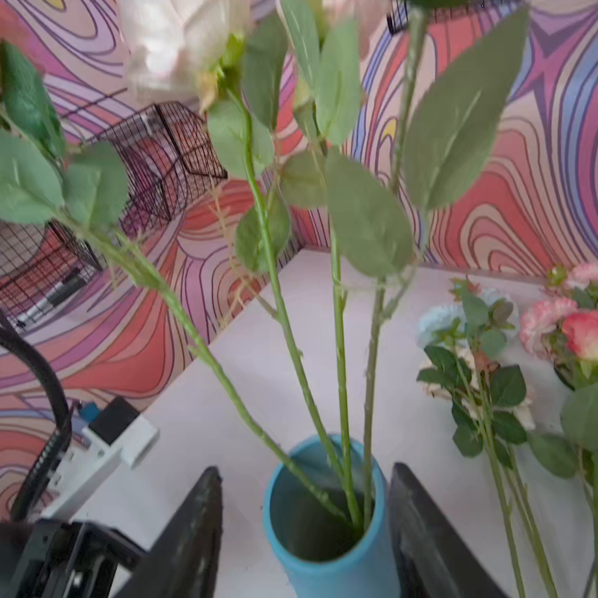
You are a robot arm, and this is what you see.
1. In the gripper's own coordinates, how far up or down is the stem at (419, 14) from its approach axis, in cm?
You'd move 11.2 cm up.
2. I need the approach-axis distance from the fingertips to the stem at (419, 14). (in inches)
The stem at (419, 14) is 3.6 in ahead.
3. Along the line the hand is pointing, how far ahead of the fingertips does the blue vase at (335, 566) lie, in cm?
Something like 3.4 cm.
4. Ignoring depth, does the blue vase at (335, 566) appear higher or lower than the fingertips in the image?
The blue vase at (335, 566) is lower in the image.
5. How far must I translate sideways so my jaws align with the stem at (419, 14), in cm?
I'd say 4.1 cm to the right.
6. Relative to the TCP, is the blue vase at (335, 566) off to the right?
yes
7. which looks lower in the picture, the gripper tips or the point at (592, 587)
The point at (592, 587) is lower in the picture.
